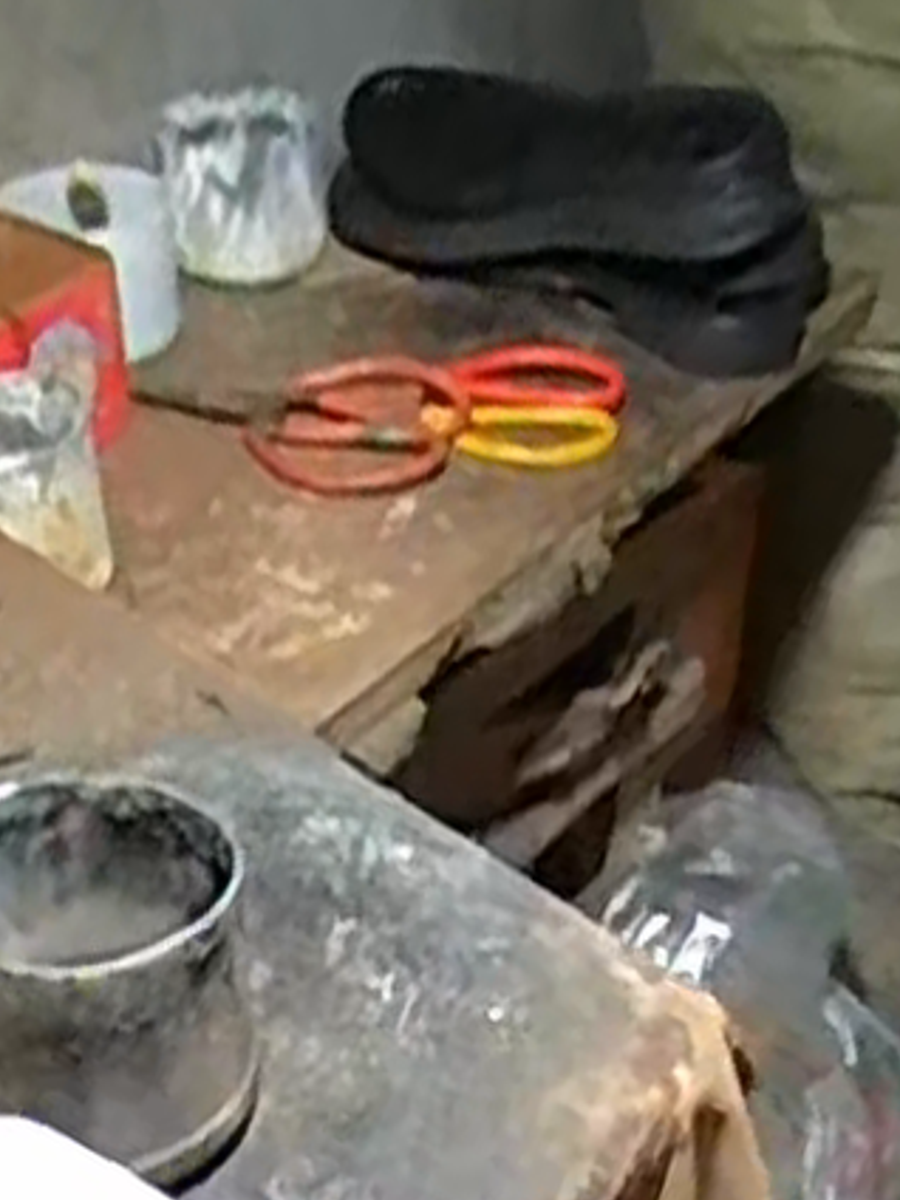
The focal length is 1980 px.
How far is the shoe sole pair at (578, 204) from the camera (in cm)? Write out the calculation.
Edges: (326, 207), (824, 242)
Real size ≈ 27.3 cm
Size in the image = √((824 − 326)² + (242 − 207)²) = 499 px
Depth = focal length × real size / size in the image = 1980 × 27.3 / 499 = 108.3 cm
